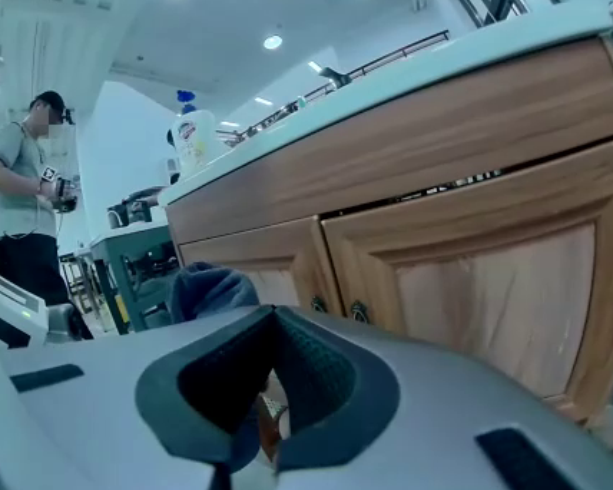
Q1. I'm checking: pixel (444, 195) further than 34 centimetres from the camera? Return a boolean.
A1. False

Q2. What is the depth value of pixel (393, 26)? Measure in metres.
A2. Maybe 3.724 metres.

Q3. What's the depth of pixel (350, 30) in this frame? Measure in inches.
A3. Around 159.4 inches.

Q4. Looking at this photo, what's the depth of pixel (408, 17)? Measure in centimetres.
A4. About 344.5 centimetres.

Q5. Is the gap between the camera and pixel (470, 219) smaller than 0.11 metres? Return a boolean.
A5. False

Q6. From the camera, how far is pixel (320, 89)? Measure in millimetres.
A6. Approximately 5229 millimetres.

